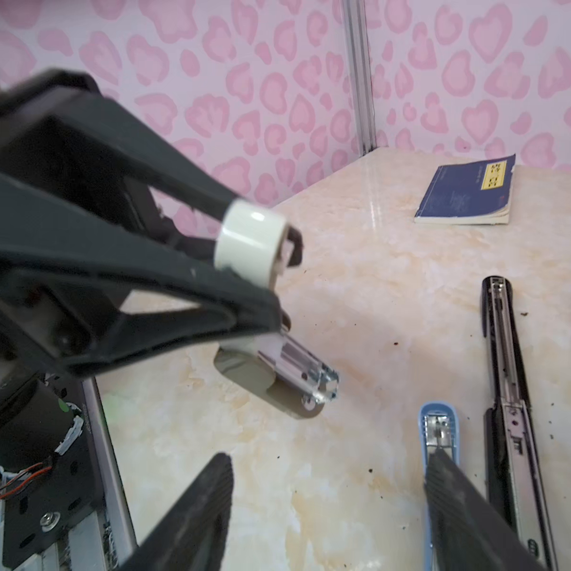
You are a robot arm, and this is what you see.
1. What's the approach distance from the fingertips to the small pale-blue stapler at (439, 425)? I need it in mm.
101 mm
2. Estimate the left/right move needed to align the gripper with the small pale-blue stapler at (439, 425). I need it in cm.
right 8.4 cm
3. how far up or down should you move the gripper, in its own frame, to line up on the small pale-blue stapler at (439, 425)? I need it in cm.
down 10.0 cm
